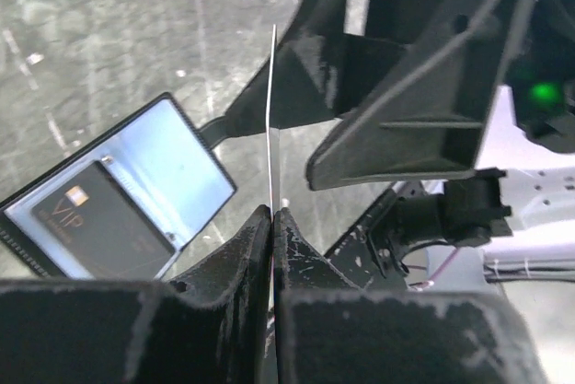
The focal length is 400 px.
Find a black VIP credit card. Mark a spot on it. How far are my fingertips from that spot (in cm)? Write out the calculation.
Where the fingertips would meet: pixel (273, 212), depth ≈ 14.9 cm
Black VIP credit card: pixel (88, 214), depth ≈ 25.1 cm
Ahead = object depth - fingertip depth = 25.1 - 14.9 = 10.2 cm
Right of the fingertips ≈ -12.2 cm
Down from the fingertips ≈ 1.3 cm
Total distance = √(ahead² + right² + down²) = √(10.2² + (-12.2)² + 1.3²) = 16.0 cm
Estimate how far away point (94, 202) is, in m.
0.256
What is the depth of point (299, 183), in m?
0.429
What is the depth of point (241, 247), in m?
0.100
